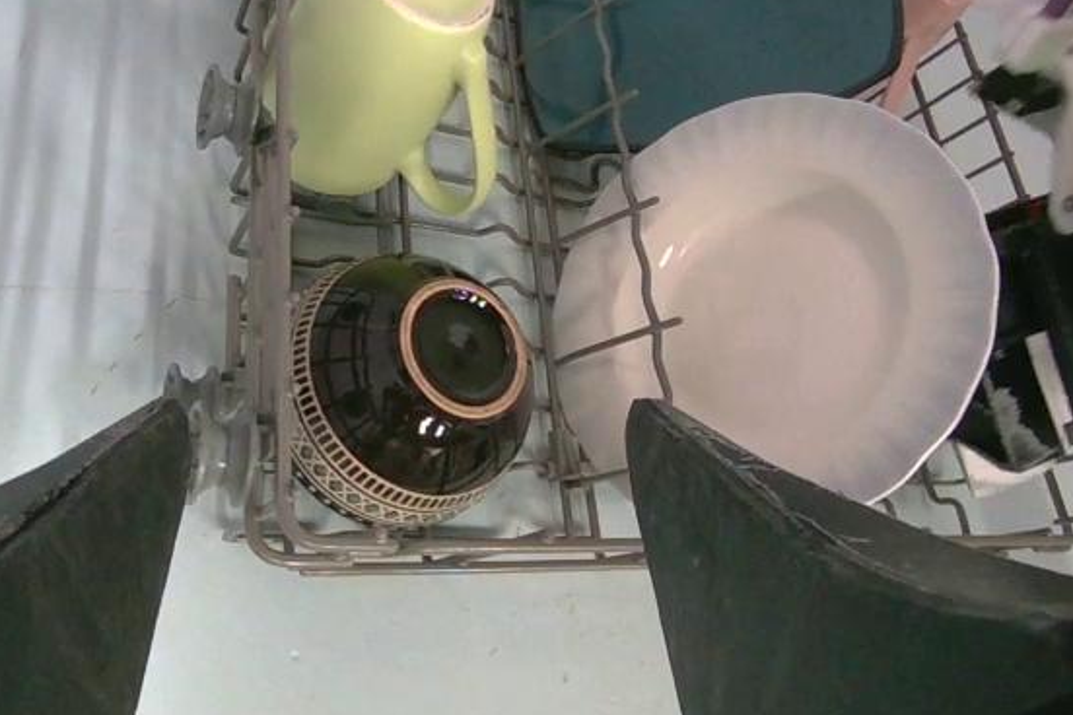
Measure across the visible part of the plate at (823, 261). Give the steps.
Physical span ≈ 15.9 cm
Edges: (634, 189), (985, 366)
Span in pixels = √((985 − 634)² + (366 − 189)²) = 393 px
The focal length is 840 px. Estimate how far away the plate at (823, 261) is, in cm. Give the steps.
Distance from the camera = focal length × physical span / span in pixels = 840 × 15.9 / 393 = 34.0 cm
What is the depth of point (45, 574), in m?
0.09
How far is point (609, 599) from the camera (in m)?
0.37
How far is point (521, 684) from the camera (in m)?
0.34
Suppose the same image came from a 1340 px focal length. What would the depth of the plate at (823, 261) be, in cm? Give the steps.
Distance from the camera = focal length × physical span / span in pixels = 1340 × 15.9 / 393 = 54.2 cm
